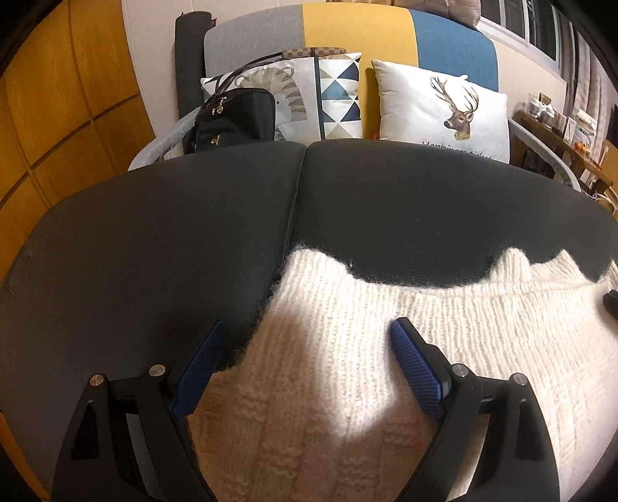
Where along the depth axis is the black bag seen at (236, 116), counting from the camera?
Options: 21 in | 10 in
21 in
Where along the depth axis is the white knit sweater seen at (386, 348), counting from the camera?
Options: 6 in | 4 in | 9 in
4 in
Where along the depth axis is the black padded tabletop seen at (193, 232), counting from the camera?
Options: 8 in | 16 in | 32 in
8 in
Where along the depth axis is the patterned cushion seen at (328, 97), counting from the camera?
Options: 13 in | 22 in
22 in
Where along the depth axis is point (350, 110), counting from the camera?
Options: 44 in | 23 in | 84 in
23 in
